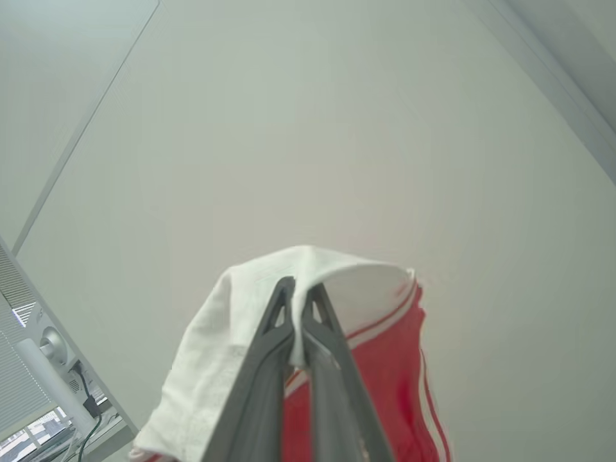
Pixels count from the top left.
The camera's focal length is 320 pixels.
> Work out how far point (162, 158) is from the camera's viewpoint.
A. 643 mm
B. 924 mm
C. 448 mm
C
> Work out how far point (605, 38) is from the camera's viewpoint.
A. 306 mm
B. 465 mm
A
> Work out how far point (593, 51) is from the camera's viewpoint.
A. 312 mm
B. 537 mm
A
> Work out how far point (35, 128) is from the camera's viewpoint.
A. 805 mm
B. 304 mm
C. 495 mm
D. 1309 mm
C
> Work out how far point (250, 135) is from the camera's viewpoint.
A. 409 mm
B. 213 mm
A
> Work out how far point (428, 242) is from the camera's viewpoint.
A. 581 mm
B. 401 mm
B
